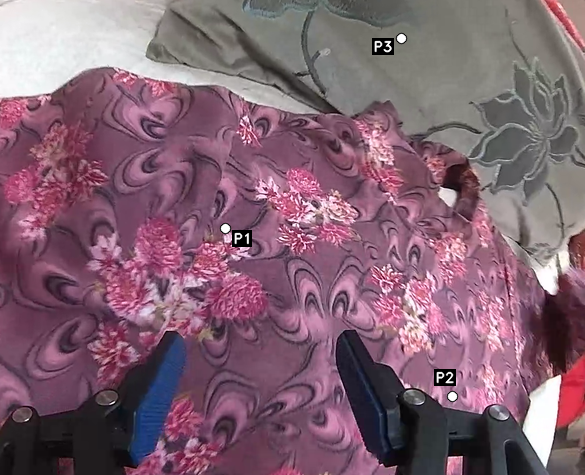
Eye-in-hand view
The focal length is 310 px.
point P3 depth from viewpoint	193 mm
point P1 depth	141 mm
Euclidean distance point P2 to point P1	199 mm
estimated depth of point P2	186 mm
